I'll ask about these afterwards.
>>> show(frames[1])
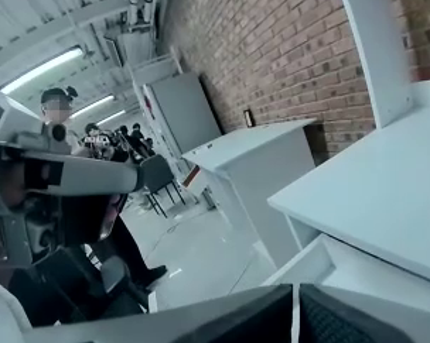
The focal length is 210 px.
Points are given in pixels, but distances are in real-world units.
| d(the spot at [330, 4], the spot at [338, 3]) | 46 millimetres |
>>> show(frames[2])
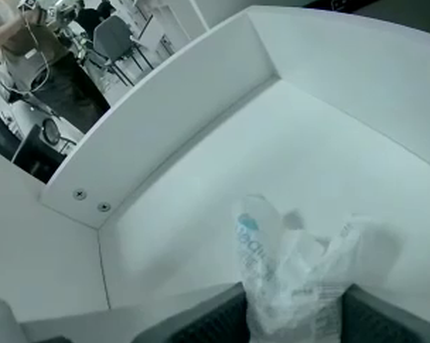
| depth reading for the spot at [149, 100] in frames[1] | 2379 millimetres |
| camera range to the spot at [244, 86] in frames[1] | 1643 millimetres |
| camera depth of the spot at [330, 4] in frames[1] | 655 millimetres |
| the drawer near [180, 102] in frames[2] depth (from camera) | 221 millimetres |
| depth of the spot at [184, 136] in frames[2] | 243 millimetres |
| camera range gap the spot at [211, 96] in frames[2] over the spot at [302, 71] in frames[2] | 52 millimetres |
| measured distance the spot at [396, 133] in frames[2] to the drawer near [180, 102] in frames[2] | 198 millimetres |
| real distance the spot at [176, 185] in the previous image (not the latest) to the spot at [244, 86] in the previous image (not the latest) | 2097 millimetres |
